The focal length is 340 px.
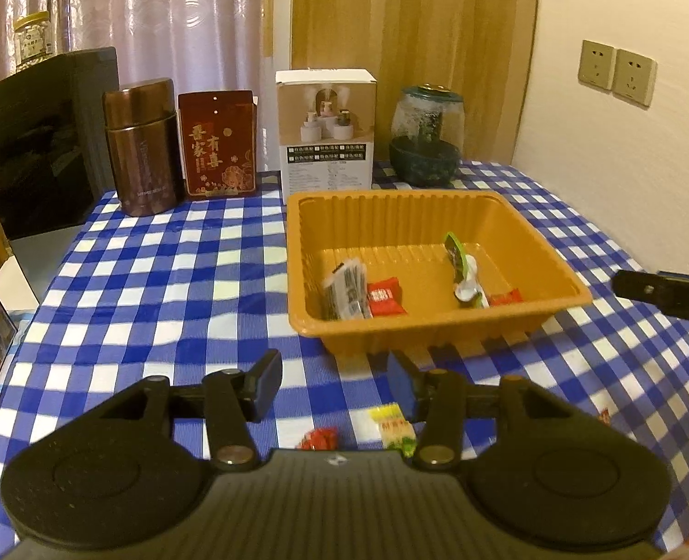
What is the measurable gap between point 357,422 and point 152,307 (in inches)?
9.11

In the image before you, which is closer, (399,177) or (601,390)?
(601,390)

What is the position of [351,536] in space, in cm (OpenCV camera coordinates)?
(0.1, 3.9, 4.2)

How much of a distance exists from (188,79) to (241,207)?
3.431 ft

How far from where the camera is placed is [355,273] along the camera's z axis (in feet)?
1.05

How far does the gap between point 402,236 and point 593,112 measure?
1.537ft

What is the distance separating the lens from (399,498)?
5.0 cm

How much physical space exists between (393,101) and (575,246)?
0.41 metres

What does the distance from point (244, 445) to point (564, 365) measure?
327mm

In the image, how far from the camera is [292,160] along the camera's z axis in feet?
1.50

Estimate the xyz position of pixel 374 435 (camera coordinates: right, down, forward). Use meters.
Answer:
(0.023, 0.115, 0.234)

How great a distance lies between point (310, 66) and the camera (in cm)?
48.9

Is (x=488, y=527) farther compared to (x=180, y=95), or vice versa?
(x=180, y=95)

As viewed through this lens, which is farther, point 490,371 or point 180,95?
point 180,95

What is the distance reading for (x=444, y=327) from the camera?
0.883 ft

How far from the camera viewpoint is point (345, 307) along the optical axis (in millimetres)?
287

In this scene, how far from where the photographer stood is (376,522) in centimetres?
4.4

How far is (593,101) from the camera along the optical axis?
0.45m

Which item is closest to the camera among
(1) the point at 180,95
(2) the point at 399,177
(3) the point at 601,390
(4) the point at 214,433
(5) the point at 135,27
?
(4) the point at 214,433

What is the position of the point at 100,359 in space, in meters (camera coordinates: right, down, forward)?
(-0.223, 0.075, 0.252)

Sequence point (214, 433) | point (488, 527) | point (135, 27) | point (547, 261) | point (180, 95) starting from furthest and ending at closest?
point (135, 27) > point (180, 95) > point (547, 261) > point (214, 433) > point (488, 527)

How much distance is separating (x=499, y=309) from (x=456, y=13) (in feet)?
1.86

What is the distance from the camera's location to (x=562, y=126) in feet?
1.78
